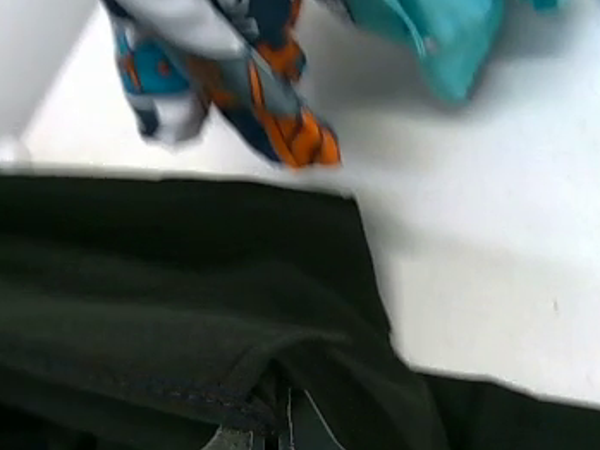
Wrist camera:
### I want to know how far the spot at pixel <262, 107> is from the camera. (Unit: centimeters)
26.8 centimeters

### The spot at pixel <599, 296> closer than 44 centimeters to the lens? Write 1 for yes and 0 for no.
1

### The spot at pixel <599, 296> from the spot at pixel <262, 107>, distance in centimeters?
16.4 centimeters

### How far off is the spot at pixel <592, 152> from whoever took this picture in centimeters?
32.7 centimeters

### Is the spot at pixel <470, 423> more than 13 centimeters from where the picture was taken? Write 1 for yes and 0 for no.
1

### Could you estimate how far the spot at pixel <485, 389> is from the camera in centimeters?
29.5 centimeters

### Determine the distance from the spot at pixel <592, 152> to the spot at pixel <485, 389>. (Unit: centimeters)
12.4 centimeters

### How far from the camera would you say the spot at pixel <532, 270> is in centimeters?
31.5 centimeters

